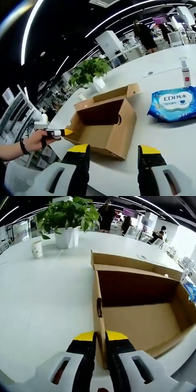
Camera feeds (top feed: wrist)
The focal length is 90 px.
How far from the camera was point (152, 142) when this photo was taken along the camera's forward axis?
0.165 metres

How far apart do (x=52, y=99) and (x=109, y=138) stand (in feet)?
20.992

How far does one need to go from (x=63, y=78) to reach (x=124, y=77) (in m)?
6.149

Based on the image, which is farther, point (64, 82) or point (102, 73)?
point (64, 82)

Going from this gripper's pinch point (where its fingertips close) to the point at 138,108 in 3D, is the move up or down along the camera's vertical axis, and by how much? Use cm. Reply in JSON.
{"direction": "up", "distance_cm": 2.5}

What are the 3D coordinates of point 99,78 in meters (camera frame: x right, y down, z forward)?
(0.013, -0.173, 0.759)

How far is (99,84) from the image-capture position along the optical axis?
75.6cm

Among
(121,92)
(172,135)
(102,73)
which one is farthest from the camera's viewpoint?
(102,73)

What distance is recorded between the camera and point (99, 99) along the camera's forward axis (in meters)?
0.521

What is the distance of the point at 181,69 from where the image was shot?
0.894ft

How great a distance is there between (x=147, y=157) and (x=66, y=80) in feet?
21.576

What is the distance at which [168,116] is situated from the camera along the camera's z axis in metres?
0.160

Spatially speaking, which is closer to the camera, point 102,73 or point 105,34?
point 102,73

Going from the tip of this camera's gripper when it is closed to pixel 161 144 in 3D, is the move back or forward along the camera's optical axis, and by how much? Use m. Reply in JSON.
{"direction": "forward", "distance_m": 0.024}

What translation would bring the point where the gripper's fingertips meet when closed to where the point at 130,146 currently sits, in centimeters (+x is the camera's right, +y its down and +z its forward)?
(5.5, 7.2, 8.2)

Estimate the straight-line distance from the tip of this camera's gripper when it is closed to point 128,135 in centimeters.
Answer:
10.4

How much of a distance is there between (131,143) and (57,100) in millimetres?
6302

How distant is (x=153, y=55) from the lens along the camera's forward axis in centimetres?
67.3

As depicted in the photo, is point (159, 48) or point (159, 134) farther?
point (159, 48)

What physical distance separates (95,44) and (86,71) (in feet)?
19.296

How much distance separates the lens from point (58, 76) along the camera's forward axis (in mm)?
5850

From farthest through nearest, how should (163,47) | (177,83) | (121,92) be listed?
(163,47)
(121,92)
(177,83)

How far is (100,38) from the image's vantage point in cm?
467.1

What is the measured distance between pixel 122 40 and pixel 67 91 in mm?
5118

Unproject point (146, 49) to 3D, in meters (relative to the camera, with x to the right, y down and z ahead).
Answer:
(1.432, -1.577, 2.079)

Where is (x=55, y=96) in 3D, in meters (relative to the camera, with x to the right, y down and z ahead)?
(-3.091, -0.126, 5.751)

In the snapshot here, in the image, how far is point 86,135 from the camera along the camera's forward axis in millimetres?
378
